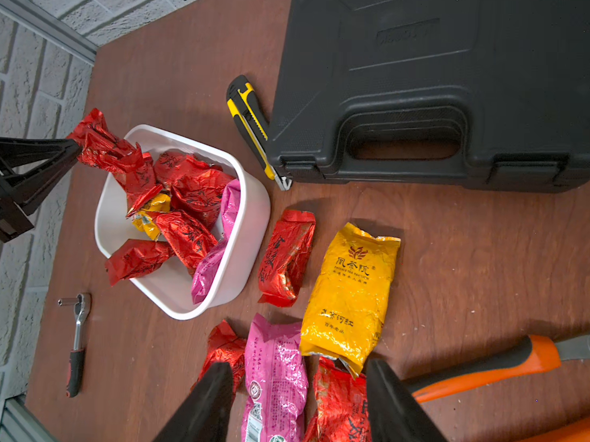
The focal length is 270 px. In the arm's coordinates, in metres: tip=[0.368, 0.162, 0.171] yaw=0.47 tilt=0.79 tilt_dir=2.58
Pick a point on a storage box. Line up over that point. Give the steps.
Storage box: pixel (178, 308)
Spot straight below the gripper: (379, 326)
Error right in the image ≈ -0.195 m
Error up in the image ≈ 0.005 m
Image right, in the arm's axes = (cos(yaw), sin(yaw)) = (cos(0.47), sin(0.47)) = (0.892, 0.453)
Image up, in the arm's axes = (-sin(yaw), cos(yaw)) = (-0.453, 0.892)
Move = error right × image right + error up × image up = -0.195 × (0.892, 0.453) + 0.005 × (-0.453, 0.892) = (-0.176, -0.084) m
Goal = tip + move = (0.368, 0.162) + (-0.176, -0.084) = (0.192, 0.078) m
Length of the move = √((-0.176)² + (-0.084)²) = 0.195 m
Already lined up (within 0.02 m)? 0.195 ≥ 0.02, so no
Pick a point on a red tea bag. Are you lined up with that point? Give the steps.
Red tea bag: pixel (105, 148)
Spot straight below the gripper: (379, 326)
Error right in the image ≈ -0.291 m
Error up in the image ≈ 0.170 m
Image right, in the arm's axes = (cos(yaw), sin(yaw)) = (cos(0.47), sin(0.47)) = (0.892, 0.453)
Image up, in the arm's axes = (-sin(yaw), cos(yaw)) = (-0.453, 0.892)
Move = error right × image right + error up × image up = -0.291 × (0.892, 0.453) + 0.170 × (-0.453, 0.892) = (-0.337, 0.020) m
Goal = tip + move = (0.368, 0.162) + (-0.337, 0.020) = (0.031, 0.182) m
Length of the move = √((-0.337)² + 0.020²) = 0.338 m
Lined up (within 0.02 m)? 0.338 ≥ 0.02, so no
